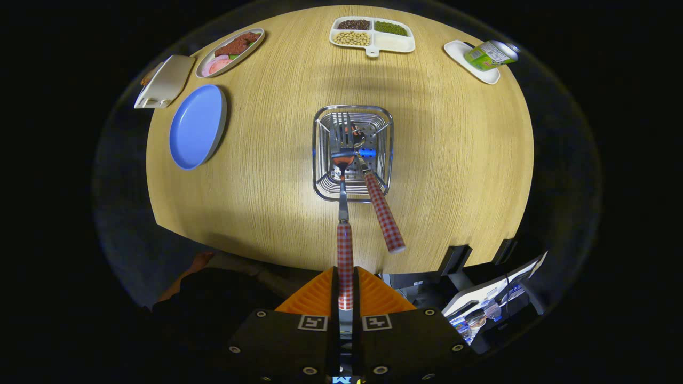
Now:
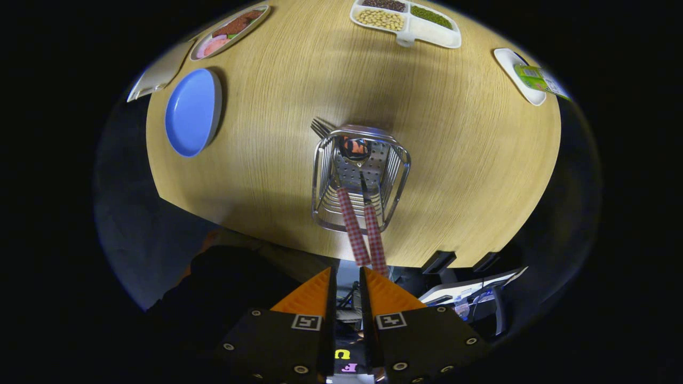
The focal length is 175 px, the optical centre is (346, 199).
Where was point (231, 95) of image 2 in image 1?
[235, 110]
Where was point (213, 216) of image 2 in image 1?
[208, 236]
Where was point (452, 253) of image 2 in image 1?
[466, 246]
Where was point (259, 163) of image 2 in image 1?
[258, 171]
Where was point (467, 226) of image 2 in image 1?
[472, 211]
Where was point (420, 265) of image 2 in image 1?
[436, 268]
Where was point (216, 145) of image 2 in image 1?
[217, 157]
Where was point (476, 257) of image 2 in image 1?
[493, 248]
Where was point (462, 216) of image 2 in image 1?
[463, 200]
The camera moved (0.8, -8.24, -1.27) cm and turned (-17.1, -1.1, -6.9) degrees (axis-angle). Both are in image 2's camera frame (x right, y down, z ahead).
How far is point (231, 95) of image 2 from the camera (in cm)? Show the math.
In image 1: (235, 110)
Lens distortion: too large to triangulate
Estimated depth ≈ 18.6 cm
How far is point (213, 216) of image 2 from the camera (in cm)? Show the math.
In image 1: (208, 236)
Lens distortion: too large to triangulate
Estimated depth ≈ 36.7 cm
